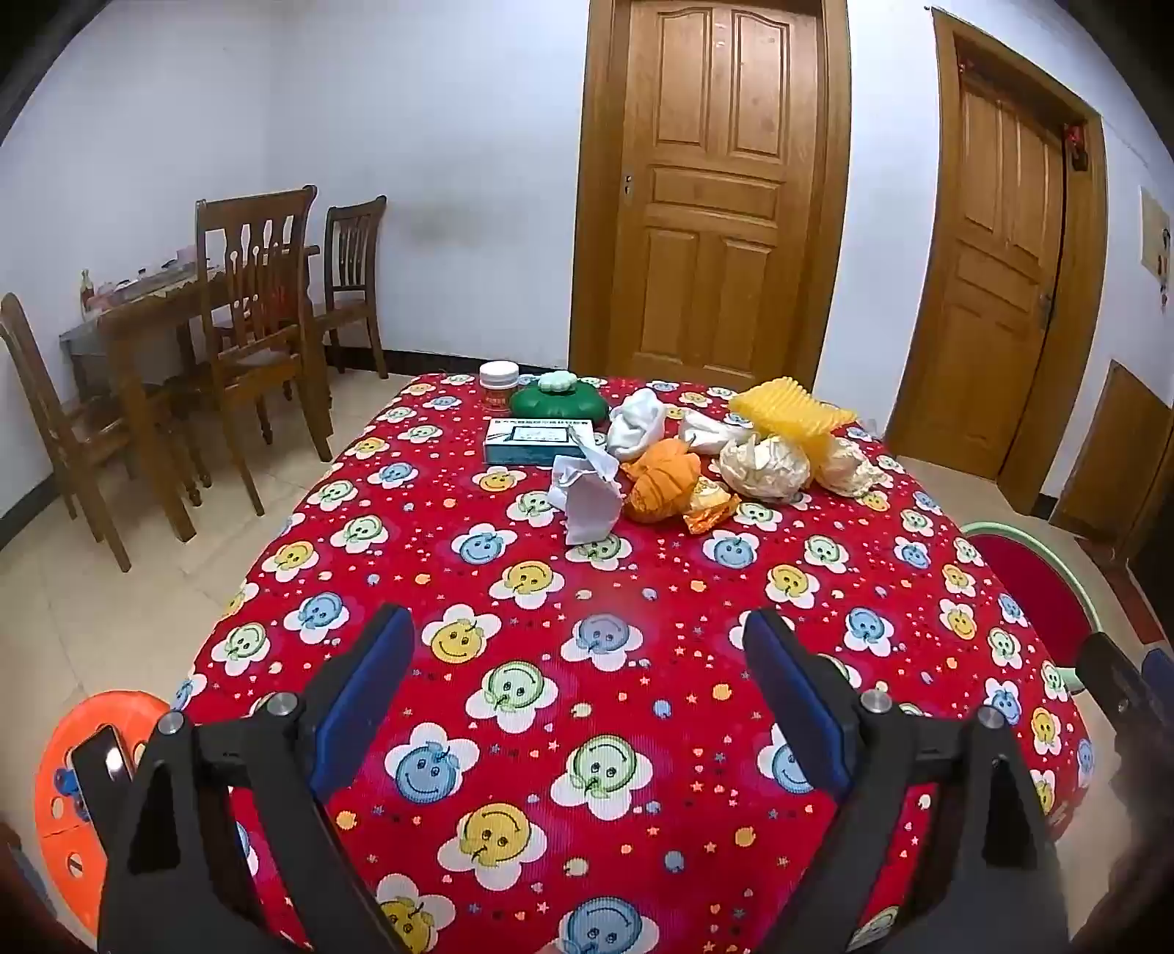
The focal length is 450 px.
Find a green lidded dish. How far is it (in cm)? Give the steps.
Position in the image: (560, 401)
Edge pixels: (515, 393), (603, 398)
Span in pixels = √((603 − 515)² + (398 − 393)²) = 88 px
Actual span ≈ 8.6 cm
Depth = focal length × actual span / span in pixels = 450 × 8.6 / 88 = 44.0 cm
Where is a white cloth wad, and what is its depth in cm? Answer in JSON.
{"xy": [637, 424], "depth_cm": 34.9}
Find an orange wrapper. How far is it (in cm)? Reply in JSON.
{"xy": [661, 481], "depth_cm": 28.2}
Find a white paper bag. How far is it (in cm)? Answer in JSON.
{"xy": [588, 500], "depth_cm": 26.8}
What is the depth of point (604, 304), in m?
1.80
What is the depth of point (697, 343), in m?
1.79
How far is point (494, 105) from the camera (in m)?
1.30
